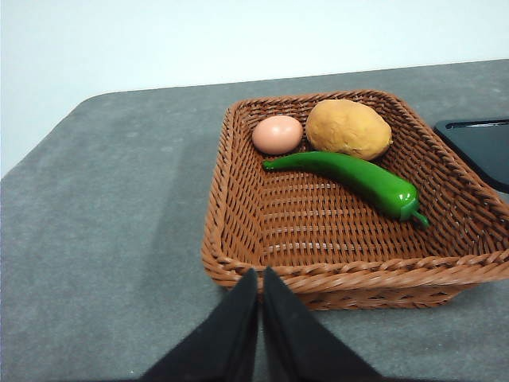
| the orange round fruit at (347, 128) range from camera | 35.9 cm |
| the smaller pale pink fruit at (278, 134) breadth | 5.6 cm |
| nearer item, the green pepper vs the wicker basket | the wicker basket |
